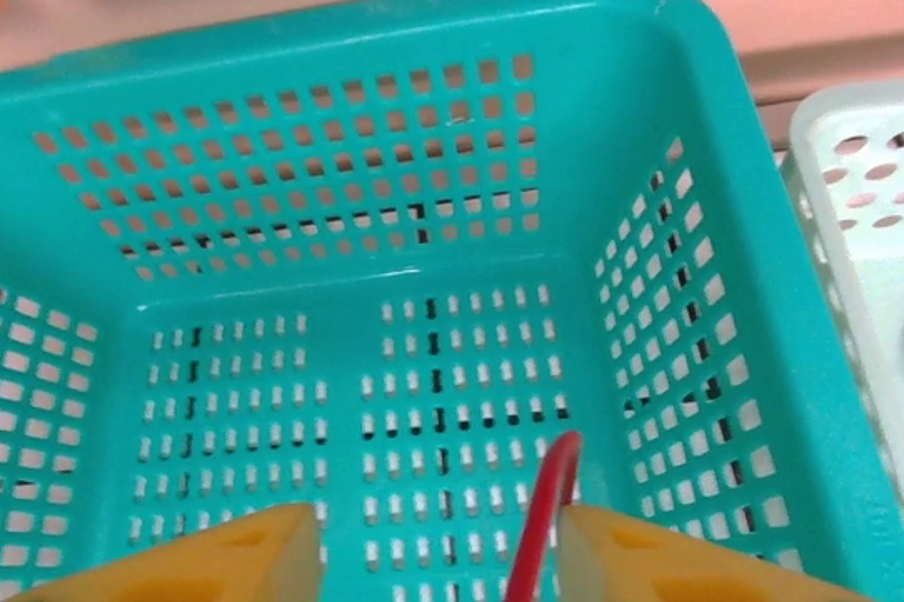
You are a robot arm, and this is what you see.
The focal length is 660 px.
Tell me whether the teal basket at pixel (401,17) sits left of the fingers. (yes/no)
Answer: yes
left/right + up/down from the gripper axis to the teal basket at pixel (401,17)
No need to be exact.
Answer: left 1 centimeter, up 6 centimeters
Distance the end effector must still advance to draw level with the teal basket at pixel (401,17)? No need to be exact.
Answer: 14 centimeters
